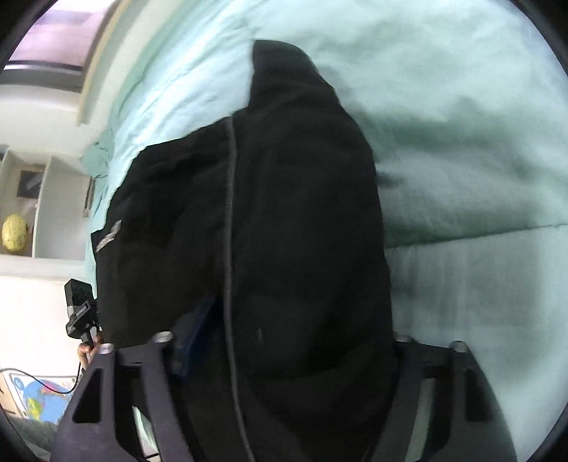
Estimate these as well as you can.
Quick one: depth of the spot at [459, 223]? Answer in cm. 10.1
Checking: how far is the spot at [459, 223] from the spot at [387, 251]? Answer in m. 0.053
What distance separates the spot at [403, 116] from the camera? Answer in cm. 12.2
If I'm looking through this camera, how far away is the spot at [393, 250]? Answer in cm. 12.7
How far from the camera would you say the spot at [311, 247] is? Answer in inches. 3.6
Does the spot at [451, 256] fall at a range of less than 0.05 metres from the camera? nope
